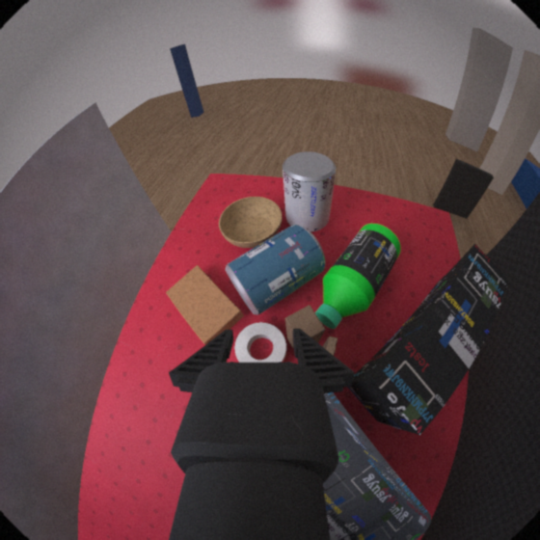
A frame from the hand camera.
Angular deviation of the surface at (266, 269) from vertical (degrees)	70
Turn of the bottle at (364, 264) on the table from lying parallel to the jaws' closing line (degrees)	48
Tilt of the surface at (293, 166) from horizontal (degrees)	1
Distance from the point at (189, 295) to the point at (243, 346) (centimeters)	10.5
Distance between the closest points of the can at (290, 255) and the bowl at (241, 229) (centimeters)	1.5
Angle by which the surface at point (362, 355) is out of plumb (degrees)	90
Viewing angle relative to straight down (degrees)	30
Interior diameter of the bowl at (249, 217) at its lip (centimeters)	9.6
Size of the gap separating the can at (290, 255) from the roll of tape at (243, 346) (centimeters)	1.0
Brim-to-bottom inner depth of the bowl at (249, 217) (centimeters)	3.0
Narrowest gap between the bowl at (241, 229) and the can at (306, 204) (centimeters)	1.0
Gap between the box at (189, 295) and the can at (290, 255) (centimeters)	1.2
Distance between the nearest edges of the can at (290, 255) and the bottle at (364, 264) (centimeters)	0.7
